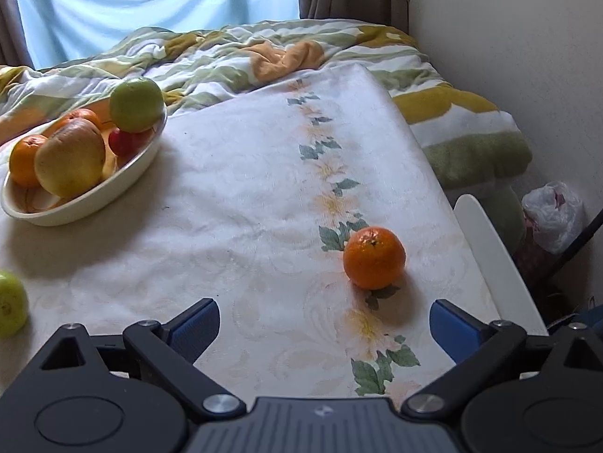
required jaw opening for the orange ... 3.6 cm.
nearer to lens (the plastic bag / the bowl) ... The bowl.
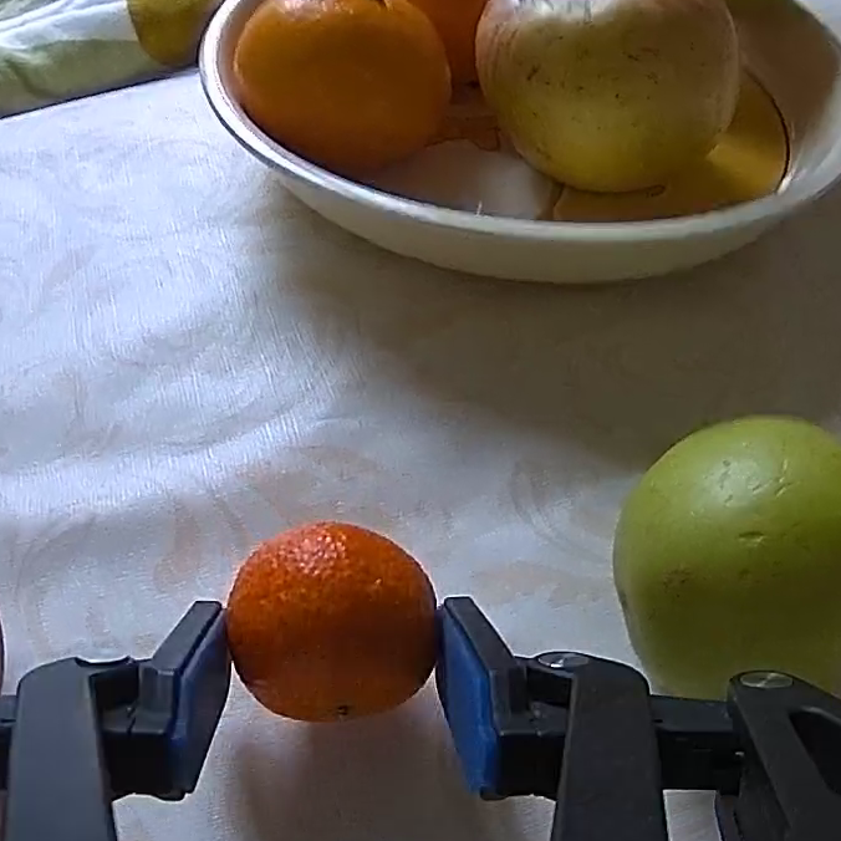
required jaw opening for the small mandarin ... 3.1 cm.
nearer to lens (the cream bowl / the small mandarin) ... The small mandarin.
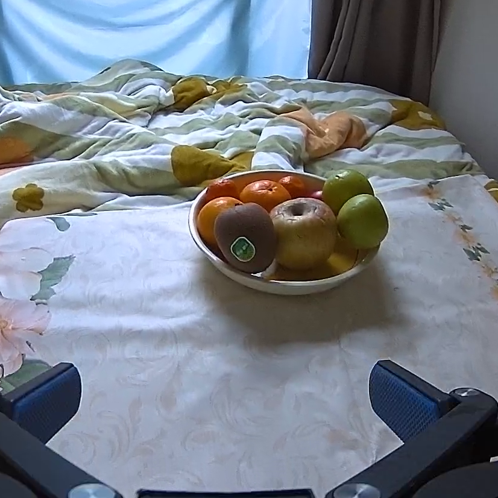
required jaw opening for the yellowish apple ... 5.8 cm.
